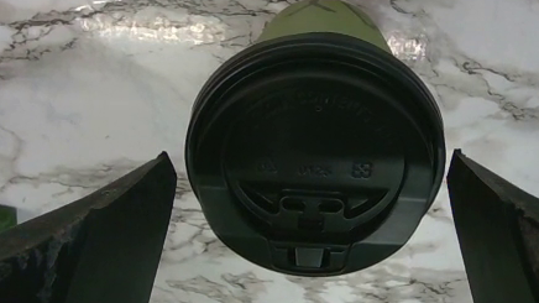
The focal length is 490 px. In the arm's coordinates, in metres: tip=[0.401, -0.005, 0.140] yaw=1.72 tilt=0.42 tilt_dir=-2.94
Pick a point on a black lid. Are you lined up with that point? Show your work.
Black lid: at (317, 137)
Spot straight below the gripper: (311, 153)
Error right in the picture ≈ 0.002 m
Error up in the picture ≈ 0.006 m
Picture right, in the arm's axes = (cos(yaw), sin(yaw)) = (cos(1.72), sin(1.72)) = (-0.149, 0.989)
Picture up, in the arm's axes = (-sin(yaw), cos(yaw)) = (-0.989, -0.149)
Move = error right × picture right + error up × picture up = 0.002 × (-0.149, 0.989) + 0.006 × (-0.989, -0.149) = (-0.006, 0.001) m
New position = tip + move = (0.401, -0.005) + (-0.006, 0.001) = (0.395, -0.004) m
Distance to move = √((-0.006)² + 0.001²) = 0.006 m
Lined up (within 0.02 m)? 0.006 < 0.02, so yes
